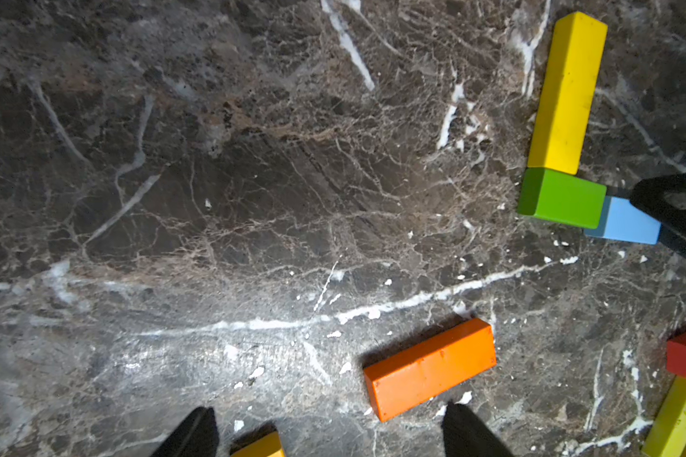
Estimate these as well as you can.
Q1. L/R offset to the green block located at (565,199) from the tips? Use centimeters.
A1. right: 16 cm

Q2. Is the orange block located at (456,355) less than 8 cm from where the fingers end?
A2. no

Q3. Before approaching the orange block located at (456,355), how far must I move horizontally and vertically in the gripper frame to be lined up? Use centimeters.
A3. right: 8 cm and down: 7 cm

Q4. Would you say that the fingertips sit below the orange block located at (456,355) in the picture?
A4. yes

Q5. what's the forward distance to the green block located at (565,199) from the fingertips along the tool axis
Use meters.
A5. ~0.14 m

